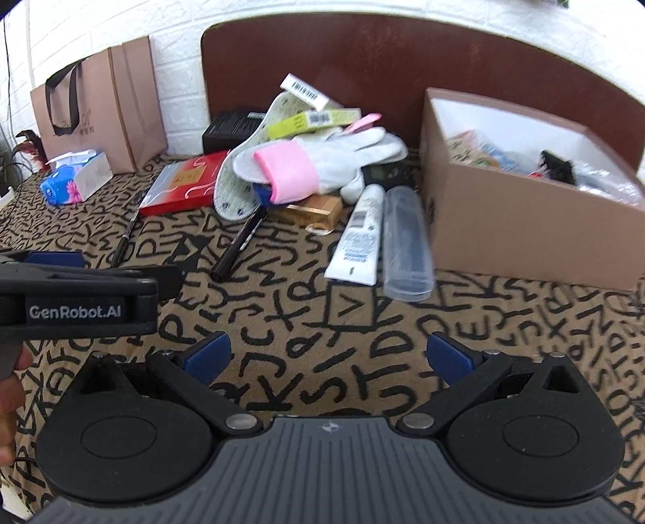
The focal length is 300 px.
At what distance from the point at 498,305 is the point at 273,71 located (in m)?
0.462

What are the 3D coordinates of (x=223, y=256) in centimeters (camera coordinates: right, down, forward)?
(-10.3, -0.5, 27.9)

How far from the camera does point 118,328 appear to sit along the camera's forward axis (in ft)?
0.277

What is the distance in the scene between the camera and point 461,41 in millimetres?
327

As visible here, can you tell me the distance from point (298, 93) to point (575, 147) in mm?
460

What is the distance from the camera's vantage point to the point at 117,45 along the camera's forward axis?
1.029 feet

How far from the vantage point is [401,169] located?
378 millimetres

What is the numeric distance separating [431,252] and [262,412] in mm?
201

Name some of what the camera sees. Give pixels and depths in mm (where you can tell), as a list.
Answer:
- red flat box [177,186]: 362 mm
- open brown cardboard box [516,226]: 228 mm
- black marker [238,246]: 292 mm
- tissue pack [77,181]: 375 mm
- clear case [405,246]
- white tube [359,238]: 299 mm

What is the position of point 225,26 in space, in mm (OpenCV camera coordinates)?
(-175, -393, 367)

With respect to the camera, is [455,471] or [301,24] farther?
[301,24]

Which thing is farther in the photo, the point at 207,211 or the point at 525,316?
the point at 207,211

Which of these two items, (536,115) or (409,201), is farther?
(536,115)

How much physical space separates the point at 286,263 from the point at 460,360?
21.2 centimetres

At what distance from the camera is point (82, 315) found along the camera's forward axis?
74 mm

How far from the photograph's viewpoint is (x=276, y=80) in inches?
16.73

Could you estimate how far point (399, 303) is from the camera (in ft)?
0.829

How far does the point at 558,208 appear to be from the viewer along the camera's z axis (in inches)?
7.95
